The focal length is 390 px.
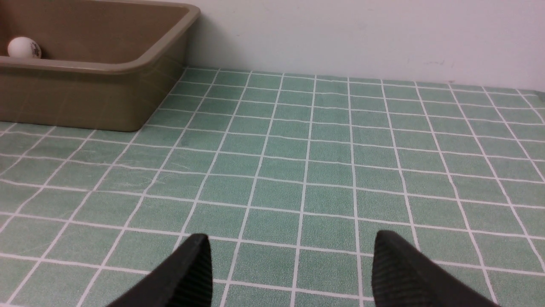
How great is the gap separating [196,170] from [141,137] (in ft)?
0.297

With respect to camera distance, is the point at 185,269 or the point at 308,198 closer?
the point at 185,269

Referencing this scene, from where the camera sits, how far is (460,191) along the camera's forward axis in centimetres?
38.3

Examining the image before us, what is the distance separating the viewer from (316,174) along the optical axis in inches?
15.54

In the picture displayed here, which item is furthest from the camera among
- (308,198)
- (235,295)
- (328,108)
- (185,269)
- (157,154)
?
(328,108)

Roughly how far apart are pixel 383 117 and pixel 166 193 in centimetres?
28.6

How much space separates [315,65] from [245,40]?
0.368 ft

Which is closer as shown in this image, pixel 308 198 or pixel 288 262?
pixel 288 262

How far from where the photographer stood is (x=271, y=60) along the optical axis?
0.586 meters

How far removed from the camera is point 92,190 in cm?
36.1

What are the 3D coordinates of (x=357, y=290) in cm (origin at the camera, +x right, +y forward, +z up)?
(5.6, 28.7, -9.6)

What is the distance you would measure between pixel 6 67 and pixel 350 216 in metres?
0.357

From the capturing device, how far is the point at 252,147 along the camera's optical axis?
0.430m

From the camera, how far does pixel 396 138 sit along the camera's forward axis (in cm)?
45.6

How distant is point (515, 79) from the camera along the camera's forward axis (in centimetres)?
57.2

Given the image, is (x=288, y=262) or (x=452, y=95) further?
(x=452, y=95)

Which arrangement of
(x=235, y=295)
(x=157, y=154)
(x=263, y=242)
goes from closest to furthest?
(x=235, y=295)
(x=263, y=242)
(x=157, y=154)

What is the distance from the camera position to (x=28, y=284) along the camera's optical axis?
0.279 meters

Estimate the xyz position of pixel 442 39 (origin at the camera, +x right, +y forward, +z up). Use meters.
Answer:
(0.227, 0.547, 0.171)

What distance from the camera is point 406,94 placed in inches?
21.60

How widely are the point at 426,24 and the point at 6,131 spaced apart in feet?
1.780

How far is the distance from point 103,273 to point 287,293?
137mm

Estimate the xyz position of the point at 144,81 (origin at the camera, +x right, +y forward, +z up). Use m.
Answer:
(-0.146, 0.414, 0.084)
